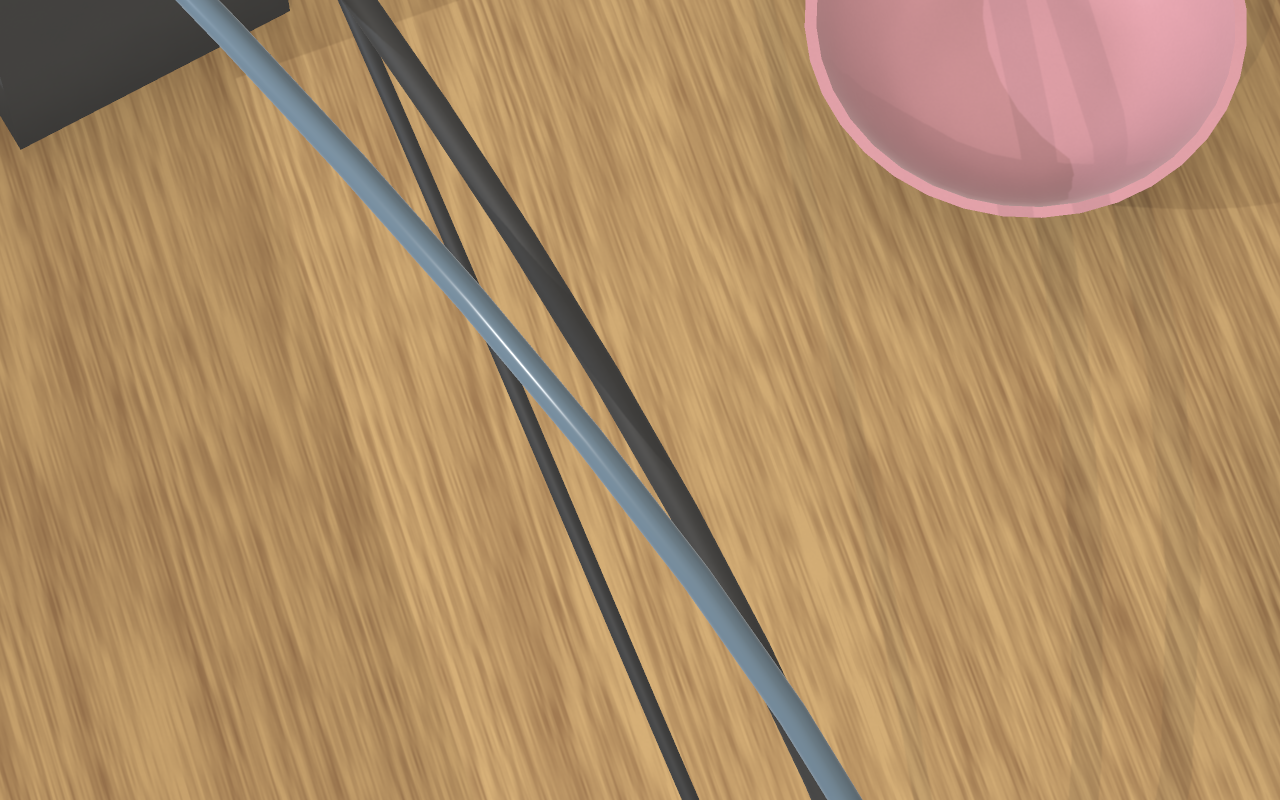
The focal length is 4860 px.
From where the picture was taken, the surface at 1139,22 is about 1.26m away.
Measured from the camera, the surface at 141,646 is 1.20m away.
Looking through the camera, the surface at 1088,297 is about 1.24m away.
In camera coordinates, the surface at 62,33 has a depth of 1.22m.
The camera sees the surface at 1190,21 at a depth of 1.25m.
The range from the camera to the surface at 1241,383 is 1.23m.
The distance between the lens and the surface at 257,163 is 1.26m.
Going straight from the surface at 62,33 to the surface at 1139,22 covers 0.28m.
